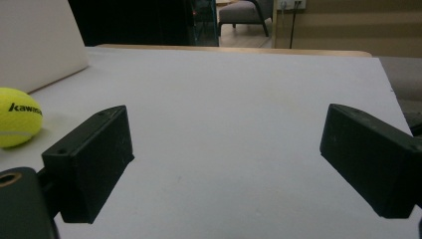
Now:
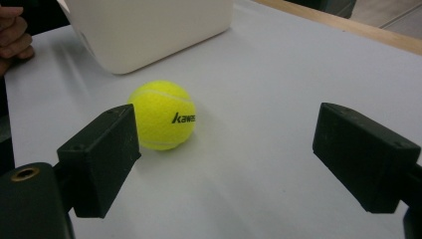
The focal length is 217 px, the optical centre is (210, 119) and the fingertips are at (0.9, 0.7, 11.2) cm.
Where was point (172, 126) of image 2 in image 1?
[10, 113]
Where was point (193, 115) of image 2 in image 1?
[35, 107]
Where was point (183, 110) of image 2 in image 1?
[21, 101]
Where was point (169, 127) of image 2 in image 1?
[7, 115]
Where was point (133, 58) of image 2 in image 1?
out of view
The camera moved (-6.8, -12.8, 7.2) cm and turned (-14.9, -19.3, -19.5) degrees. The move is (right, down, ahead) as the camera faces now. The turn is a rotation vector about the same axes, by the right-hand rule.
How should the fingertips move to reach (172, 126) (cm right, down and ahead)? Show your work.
In image 1: (10, 113)
Lens distortion: small
Without the rotation = (10, 113) rotated by (14.9, 19.3, 19.5) degrees = (126, 15)
Disparity in y = 15 - 126 = -111 px
Pixels from centre = 15 - 119 = -104 px
Depth = (focal length * move down - pixels from centre * move ahead) / disparity = (217 * (-12.8) - (-104) * 7.2) / (-111) = (-2777.6 - (-748.8)) / (-111) = -2028.8 / (-111) = 18.3 cm
Right of the camera = (x - centre x) * depth / focal length = (172 - 210) * 18.3 / 217 = -3.2 cm
Down from the camera = (y - centre y) * depth / focal length = (126 - 119) * 18.3 / 217 = 0.6 cm
From the fingertips = (right, down, depth) - fingertips = (-3.2, 0.6, 18.3) - (0.9, 0.7, 11.2) = (-4.1, -0.1, 7.1) cm
Between the fingers? no
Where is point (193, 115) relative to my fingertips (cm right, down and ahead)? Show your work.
In image 1: (35, 107)
Lens distortion: small
Without the rotation = (35, 107) rotated by (14.9, 19.3, 19.5) degrees = (145, 15)
Disparity in y = 15 - 115 = -100 px
Pixels from centre = 15 - 119 = -104 px
Depth = (focal length * move down - pixels from centre * move ahead) / disparity = (217 * (-12.8) - (-104) * 7.2) / (-100) = (-2777.6 - (-748.8)) / (-100) = -2028.8 / (-100) = 20.3 cm
Right of the camera = (x - centre x) * depth / focal length = (193 - 210) * 20.3 / 217 = -1.6 cm
Down from the camera = (y - centre y) * depth / focal length = (115 - 119) * 20.3 / 217 = -0.4 cm
From the fingertips = (right, down, depth) - fingertips = (-1.6, -0.4, 20.3) - (0.9, 0.7, 11.2) = (-2.5, -1.1, 9.1) cm
Between the fingers? no
